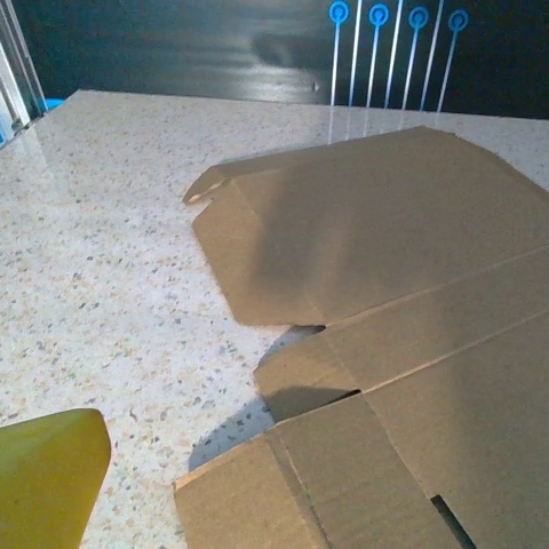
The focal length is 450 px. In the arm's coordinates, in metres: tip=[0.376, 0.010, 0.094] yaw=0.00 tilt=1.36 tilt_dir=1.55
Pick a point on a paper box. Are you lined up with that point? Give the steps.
Paper box: pixel (414, 285)
Going straight down, the gripper lands: below the image
Gap right in the image ≈ 0.052 m
Gap up in the image ≈ 0.136 m
Image right, in the arm's axes = (cos(yaw), sin(yaw)) = (cos(0.00), sin(0.00)) = (1.000, 0.000)
Image up, in the arm's axes = (-sin(yaw), cos(yaw)) = (0.000, 1.000)
Move = gap right · image right + gap up · image up = 0.052 · (1.000, 0.000) + 0.136 · (0.000, 1.000) = (0.052, 0.136) m
Goal = tip + move = (0.376, 0.010) + (0.052, 0.136) = (0.428, 0.146) m
Length of the move = √(0.052² + 0.136²) = 0.146 m
Lined up (within 0.02 m)? 0.146 ≥ 0.02, so no
